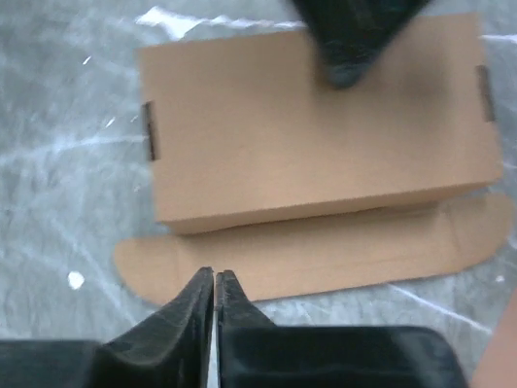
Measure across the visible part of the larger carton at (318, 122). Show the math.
Physical size: about 17.5 cm
Endpoints: (151, 141), (490, 104)
Size in pixels = sqrt((490 - 151)^2 + (141 - 104)^2) = 341 px
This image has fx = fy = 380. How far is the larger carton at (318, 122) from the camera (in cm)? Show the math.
Depth = focal length * physical size / size in pixels = 380 * 17.5 / 341 = 19.5 cm
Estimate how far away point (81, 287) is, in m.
0.239
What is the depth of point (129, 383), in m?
0.046
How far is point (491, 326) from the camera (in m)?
0.246
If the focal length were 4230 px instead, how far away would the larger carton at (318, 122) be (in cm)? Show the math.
Depth = focal length * physical size / size in pixels = 4230 * 17.5 / 341 = 217.1 cm
